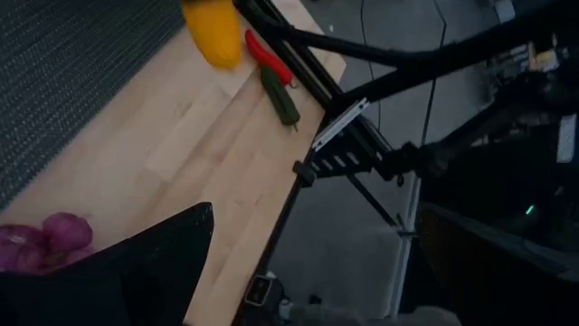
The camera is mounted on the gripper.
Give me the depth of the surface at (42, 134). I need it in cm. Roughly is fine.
33

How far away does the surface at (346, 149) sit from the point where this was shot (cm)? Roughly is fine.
76

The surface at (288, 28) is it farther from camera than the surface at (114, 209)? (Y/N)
Y.

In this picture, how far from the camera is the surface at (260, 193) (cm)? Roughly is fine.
53

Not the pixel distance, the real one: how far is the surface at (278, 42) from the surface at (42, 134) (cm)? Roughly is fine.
43

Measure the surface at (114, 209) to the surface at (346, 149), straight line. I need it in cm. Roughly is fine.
55

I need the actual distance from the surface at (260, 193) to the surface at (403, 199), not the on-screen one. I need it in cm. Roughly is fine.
238

